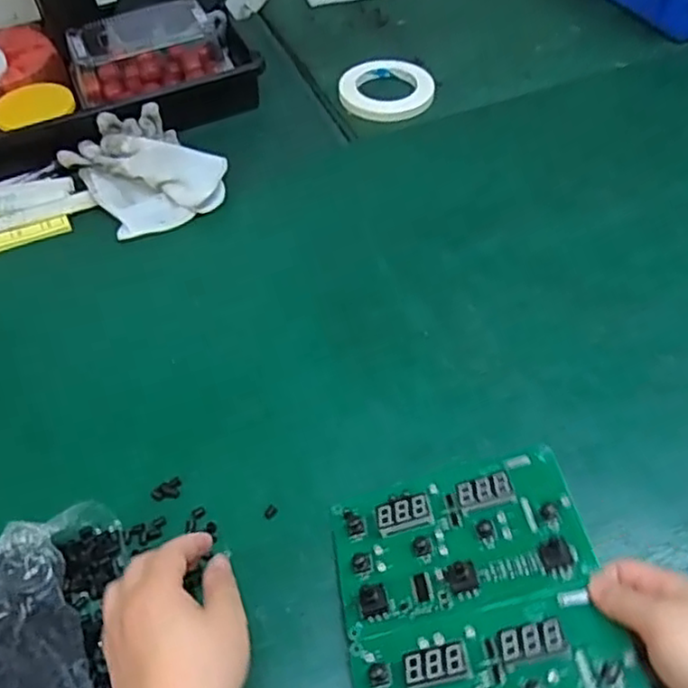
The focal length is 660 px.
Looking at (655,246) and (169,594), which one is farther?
(655,246)

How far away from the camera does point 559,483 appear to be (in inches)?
17.76

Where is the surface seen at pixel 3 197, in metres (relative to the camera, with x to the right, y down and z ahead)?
(-0.370, -0.159, 0.716)

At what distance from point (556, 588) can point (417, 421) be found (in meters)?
0.169

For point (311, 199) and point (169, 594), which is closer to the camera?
point (169, 594)

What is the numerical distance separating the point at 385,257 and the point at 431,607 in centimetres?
34.5

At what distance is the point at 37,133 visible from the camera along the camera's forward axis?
2.463ft

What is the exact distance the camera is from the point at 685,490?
49.5 centimetres

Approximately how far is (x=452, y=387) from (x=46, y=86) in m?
0.594

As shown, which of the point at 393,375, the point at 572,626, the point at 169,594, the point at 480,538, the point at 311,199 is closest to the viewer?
the point at 169,594

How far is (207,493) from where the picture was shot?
51.0 centimetres

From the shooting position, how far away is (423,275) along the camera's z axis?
0.639 metres

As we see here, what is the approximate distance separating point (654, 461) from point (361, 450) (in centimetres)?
22.6

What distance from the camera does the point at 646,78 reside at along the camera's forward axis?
843mm

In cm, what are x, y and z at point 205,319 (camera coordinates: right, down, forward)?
(-13.1, -2.3, 62.1)

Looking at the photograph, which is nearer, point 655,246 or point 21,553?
point 21,553

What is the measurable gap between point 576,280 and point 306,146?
35.8 cm

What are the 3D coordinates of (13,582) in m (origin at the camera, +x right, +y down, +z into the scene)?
(-0.198, 0.143, 0.394)

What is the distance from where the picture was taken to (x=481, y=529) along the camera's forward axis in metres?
0.440

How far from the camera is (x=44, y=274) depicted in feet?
2.262

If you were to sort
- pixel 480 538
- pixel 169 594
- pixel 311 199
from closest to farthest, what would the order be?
pixel 169 594 < pixel 480 538 < pixel 311 199

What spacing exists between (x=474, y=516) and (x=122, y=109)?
59.7cm

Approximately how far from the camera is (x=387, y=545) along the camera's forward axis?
0.458 m
